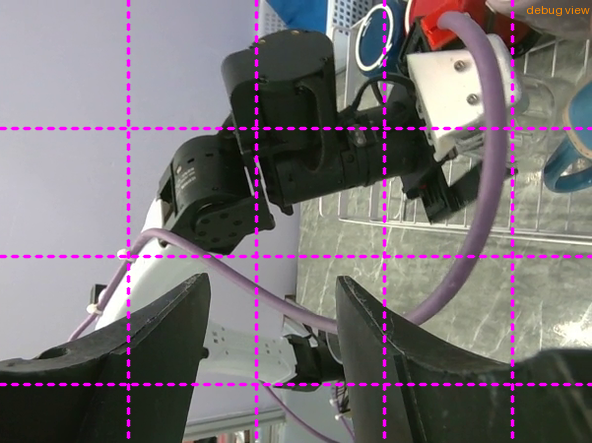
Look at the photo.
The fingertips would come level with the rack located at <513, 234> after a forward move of 186 mm.
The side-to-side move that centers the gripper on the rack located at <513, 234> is 252 mm right.
